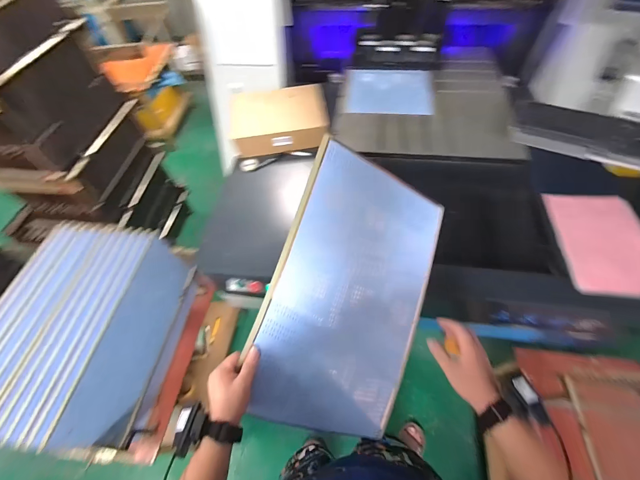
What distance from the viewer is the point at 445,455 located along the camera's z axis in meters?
1.223

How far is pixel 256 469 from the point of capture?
1310 mm

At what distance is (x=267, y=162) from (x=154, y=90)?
1.807 m

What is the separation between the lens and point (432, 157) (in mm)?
924

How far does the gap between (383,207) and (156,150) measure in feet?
5.010

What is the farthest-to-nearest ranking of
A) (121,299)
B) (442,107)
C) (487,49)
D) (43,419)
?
(487,49)
(442,107)
(121,299)
(43,419)

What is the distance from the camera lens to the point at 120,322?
749 millimetres

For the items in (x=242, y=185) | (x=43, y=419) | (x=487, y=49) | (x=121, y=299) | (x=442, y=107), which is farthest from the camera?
(x=487, y=49)

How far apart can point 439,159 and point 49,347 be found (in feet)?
3.759

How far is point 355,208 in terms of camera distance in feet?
1.811

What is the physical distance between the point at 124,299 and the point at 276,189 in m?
0.578

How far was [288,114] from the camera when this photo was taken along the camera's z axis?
3.258 feet

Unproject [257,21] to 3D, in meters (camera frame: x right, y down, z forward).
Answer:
(-0.230, -0.808, 1.081)

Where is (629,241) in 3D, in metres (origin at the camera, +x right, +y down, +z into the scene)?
(0.834, 0.004, 0.787)

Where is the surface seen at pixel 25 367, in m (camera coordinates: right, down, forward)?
(-0.672, 0.290, 0.668)

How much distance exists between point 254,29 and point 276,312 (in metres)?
1.109

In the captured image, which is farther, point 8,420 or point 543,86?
point 543,86

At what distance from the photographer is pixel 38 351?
0.686 meters

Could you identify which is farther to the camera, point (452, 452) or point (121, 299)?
point (452, 452)

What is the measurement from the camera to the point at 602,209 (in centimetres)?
84.7

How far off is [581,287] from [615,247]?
14.2 centimetres

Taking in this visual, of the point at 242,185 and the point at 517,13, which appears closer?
the point at 242,185

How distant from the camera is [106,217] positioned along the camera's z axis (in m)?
1.396
